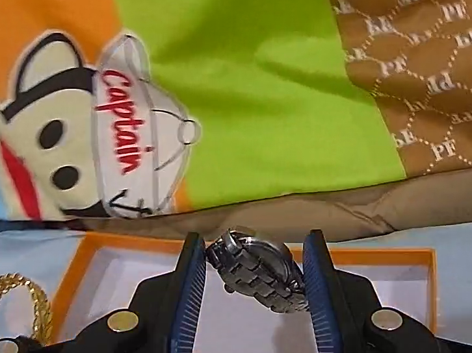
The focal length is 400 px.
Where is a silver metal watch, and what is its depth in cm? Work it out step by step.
Position in the image: (262, 274)
Edges: (250, 297), (274, 243)
Apparent span = sqrt((274 - 250)**2 + (297 - 243)**2) = 59 px
True span ~ 1.8 cm
Distance = focal length * true span / apparent span = 400 * 1.8 / 59 = 12.2 cm
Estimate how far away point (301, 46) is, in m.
0.27
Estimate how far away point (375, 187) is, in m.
0.27
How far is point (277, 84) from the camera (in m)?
0.28
